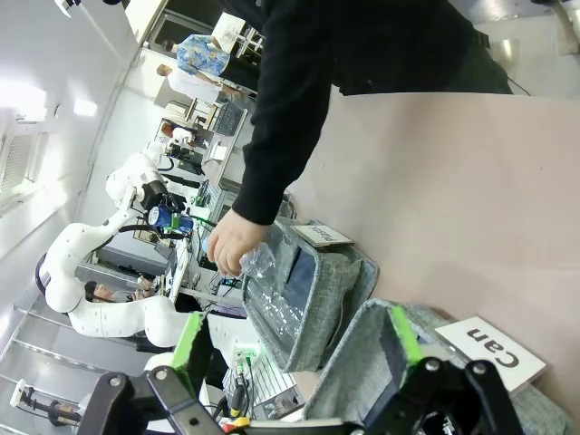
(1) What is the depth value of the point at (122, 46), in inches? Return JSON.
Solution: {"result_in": 165.1}
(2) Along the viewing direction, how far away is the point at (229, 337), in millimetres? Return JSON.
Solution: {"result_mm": 1018}
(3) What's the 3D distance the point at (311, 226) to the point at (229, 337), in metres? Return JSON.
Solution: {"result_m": 0.571}
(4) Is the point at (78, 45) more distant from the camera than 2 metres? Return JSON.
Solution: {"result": true}
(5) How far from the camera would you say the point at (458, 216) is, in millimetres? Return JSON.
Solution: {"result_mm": 393}
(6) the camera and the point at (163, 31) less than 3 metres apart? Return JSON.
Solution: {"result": false}
